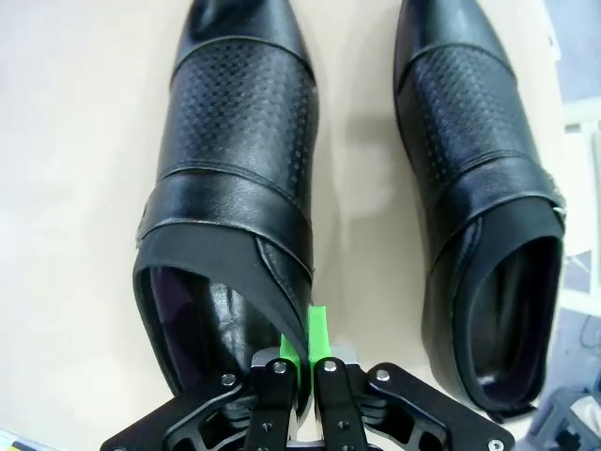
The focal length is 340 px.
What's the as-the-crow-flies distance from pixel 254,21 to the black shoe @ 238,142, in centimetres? 7.3
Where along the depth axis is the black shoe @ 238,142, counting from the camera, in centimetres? 12.4
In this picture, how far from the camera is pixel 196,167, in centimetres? 12.0
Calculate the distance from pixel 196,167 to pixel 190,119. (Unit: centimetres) 2.6
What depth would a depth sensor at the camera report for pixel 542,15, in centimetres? 18.4
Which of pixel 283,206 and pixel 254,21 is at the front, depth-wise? pixel 283,206
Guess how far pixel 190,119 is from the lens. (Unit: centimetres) 13.0
